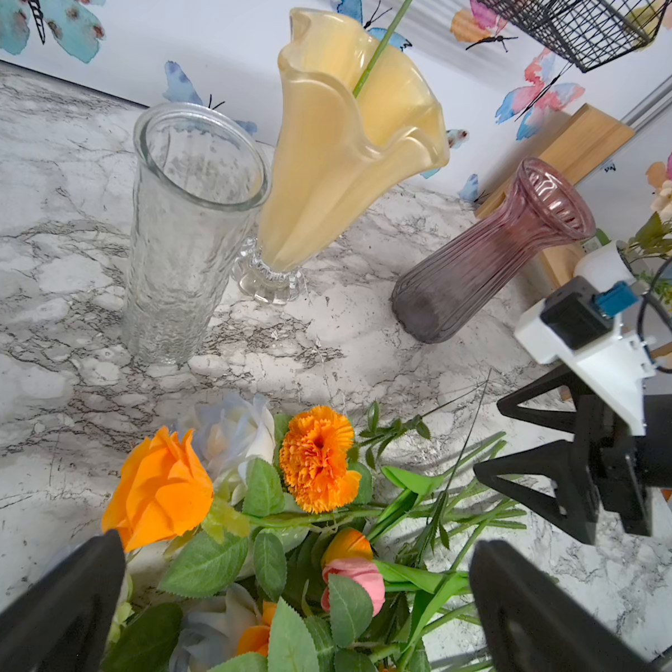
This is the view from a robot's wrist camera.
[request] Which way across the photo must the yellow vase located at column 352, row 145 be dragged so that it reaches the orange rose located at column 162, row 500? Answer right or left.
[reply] left
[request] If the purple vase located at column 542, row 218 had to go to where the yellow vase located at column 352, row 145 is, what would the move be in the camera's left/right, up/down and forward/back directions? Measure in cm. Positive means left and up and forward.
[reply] 19.0, 1.2, -10.3
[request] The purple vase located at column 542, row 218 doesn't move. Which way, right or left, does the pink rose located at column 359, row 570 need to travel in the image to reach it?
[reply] right
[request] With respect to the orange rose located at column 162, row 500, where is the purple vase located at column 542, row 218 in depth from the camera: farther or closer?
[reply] farther
